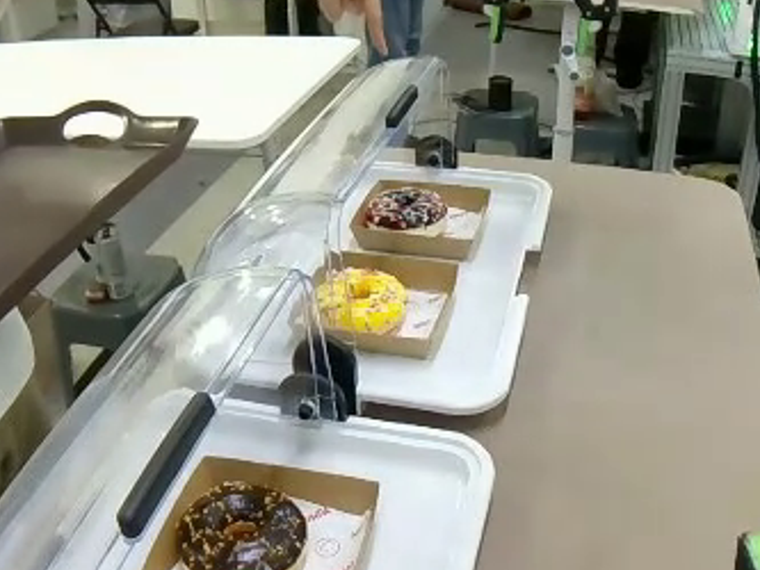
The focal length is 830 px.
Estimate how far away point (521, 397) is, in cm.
72.8
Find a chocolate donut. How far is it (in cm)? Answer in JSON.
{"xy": [405, 208], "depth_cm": 94.2}
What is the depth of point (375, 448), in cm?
64.9
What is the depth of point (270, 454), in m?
0.646
